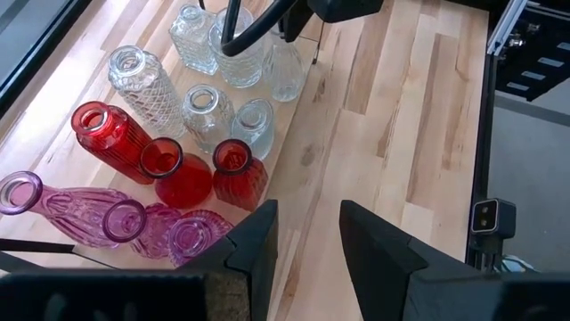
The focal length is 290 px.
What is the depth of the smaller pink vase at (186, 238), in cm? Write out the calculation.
Physical size ≈ 5.2 cm
Endpoints: (169, 251), (217, 215)
Size in pixels = sqrt((217 - 169)^2 + (251 - 215)^2) = 60 px
Distance = focal length * physical size / size in pixels = 290 * 5.2 / 60 = 25.1 cm
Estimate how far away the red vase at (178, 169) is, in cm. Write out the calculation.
Physical size ≈ 5.8 cm
Endpoints: (156, 192), (193, 155)
Size in pixels = sqrt((193 - 156)^2 + (192 - 155)^2) = 52 px
Distance = focal length * physical size / size in pixels = 290 * 5.8 / 52 = 32.3 cm
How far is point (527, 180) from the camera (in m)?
1.37
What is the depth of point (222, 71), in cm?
40.2
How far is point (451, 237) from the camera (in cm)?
40.7
